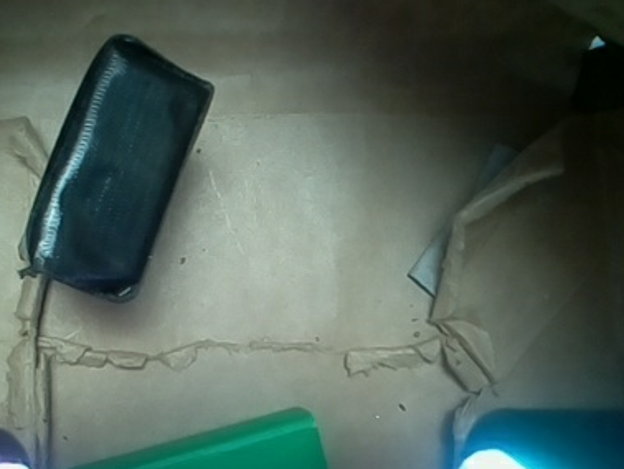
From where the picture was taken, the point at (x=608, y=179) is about 165mm away.
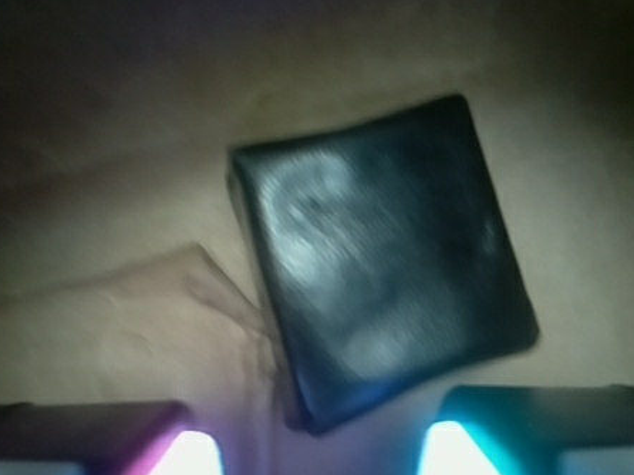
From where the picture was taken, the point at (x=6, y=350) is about 90mm away.
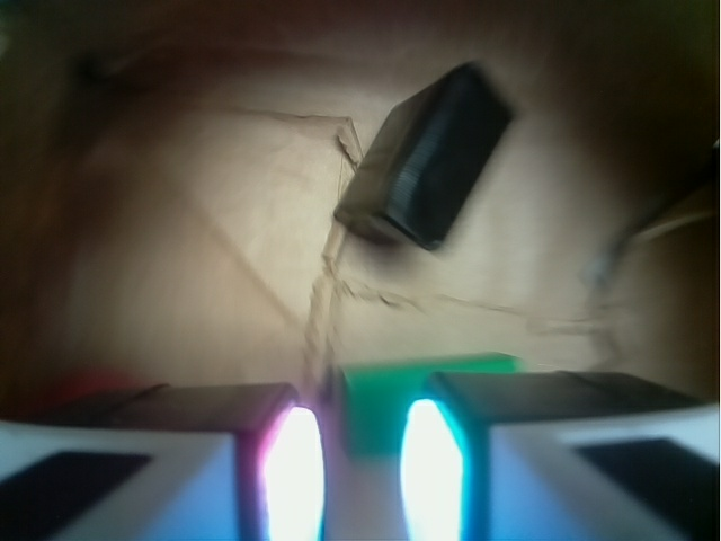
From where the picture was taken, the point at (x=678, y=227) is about 145mm away.
